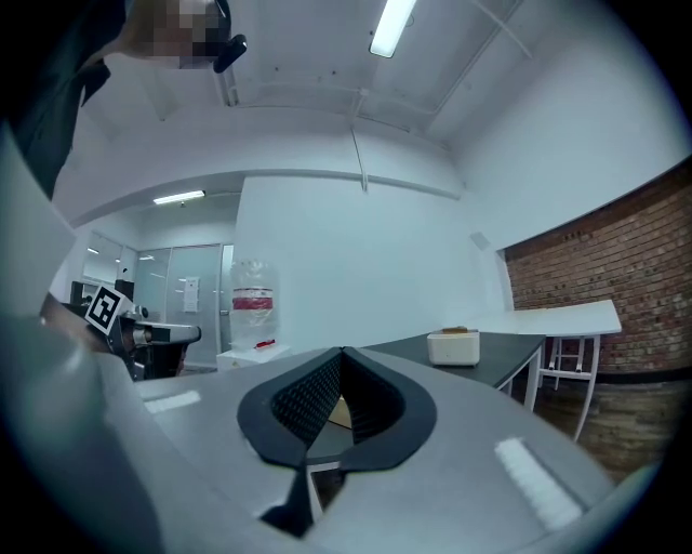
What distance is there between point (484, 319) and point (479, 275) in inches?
19.59

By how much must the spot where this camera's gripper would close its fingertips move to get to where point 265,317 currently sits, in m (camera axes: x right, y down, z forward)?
(-0.371, 0.155, 0.607)

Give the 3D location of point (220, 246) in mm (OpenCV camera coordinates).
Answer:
(-2416, -524, 2685)

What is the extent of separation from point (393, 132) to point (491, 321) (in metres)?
2.175

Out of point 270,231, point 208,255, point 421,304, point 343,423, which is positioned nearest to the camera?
point 343,423

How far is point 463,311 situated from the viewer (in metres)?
1.277

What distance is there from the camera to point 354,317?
1066 mm

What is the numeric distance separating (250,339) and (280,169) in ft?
4.025

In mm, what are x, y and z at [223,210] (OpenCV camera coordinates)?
(-2531, -1303, 2810)

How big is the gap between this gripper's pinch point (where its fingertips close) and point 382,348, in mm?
957

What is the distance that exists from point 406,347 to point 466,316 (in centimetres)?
84.3

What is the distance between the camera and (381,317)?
1104 millimetres

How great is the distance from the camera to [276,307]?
2.565 ft

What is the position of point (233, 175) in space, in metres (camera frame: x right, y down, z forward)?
(-0.929, -0.805, 1.077)

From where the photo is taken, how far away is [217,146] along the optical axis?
1058 millimetres

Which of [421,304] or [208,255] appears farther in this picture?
[208,255]

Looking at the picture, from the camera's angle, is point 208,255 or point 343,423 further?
point 208,255

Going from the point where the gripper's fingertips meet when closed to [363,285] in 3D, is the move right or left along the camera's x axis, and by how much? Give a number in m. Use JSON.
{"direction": "right", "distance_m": 0.133}

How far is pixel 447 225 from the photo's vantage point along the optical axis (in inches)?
56.71

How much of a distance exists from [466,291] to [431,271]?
455mm

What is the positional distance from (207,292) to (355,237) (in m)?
2.960

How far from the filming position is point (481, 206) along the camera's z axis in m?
1.415

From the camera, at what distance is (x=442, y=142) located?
1.689m

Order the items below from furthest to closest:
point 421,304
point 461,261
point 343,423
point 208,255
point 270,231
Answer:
point 208,255 > point 461,261 > point 421,304 > point 270,231 > point 343,423

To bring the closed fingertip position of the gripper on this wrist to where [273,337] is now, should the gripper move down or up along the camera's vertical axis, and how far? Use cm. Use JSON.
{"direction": "down", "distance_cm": 25.9}

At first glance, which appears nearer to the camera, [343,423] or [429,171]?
[343,423]

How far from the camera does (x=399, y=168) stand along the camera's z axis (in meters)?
1.395
